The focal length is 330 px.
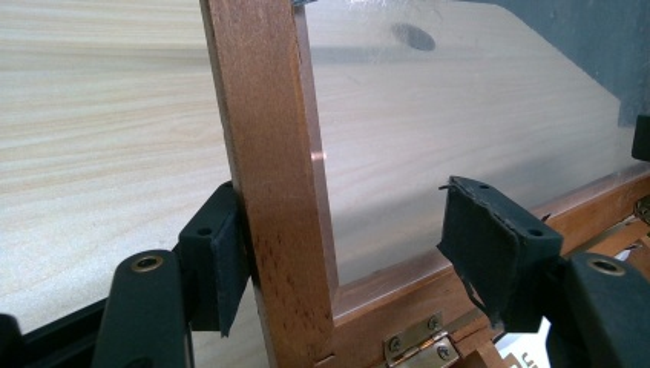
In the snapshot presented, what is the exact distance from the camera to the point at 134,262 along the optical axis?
65mm

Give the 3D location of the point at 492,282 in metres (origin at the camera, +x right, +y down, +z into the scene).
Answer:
(0.040, 0.023, 0.077)

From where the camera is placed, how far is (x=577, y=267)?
62 millimetres

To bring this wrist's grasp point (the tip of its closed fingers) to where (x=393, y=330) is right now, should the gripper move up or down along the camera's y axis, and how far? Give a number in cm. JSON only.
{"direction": "down", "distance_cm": 3.2}

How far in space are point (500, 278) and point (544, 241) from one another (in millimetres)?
13

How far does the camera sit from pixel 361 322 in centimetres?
8.3

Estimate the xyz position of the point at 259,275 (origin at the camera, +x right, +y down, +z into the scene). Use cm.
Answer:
(-1.4, 2.0, 7.2)

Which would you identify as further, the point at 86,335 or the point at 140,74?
the point at 140,74

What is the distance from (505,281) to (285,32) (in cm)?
7.1

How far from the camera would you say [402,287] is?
0.091 meters

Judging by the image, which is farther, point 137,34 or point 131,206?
point 137,34

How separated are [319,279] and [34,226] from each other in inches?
5.21

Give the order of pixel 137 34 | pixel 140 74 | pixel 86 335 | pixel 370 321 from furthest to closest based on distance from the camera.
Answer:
pixel 137 34 → pixel 140 74 → pixel 370 321 → pixel 86 335

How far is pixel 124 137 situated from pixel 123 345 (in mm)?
154

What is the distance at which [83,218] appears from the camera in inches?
5.64

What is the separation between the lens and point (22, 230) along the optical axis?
13.3cm

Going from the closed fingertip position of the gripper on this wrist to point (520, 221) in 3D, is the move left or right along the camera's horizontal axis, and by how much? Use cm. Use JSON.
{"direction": "right", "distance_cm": 3.3}

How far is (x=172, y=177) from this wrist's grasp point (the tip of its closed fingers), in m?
0.104

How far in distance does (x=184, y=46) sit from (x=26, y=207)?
142 millimetres

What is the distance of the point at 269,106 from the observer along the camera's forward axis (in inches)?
2.71

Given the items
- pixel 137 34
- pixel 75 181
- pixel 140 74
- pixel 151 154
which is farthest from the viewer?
pixel 137 34

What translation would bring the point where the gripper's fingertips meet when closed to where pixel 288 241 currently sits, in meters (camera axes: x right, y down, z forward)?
(-0.018, 0.006, -0.040)

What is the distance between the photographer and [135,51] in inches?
8.36

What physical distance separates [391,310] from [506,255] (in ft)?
0.105

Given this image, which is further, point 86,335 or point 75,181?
point 75,181

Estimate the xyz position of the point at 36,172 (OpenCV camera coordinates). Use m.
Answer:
(-0.130, -0.005, 0.149)

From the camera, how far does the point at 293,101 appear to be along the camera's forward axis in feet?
0.234
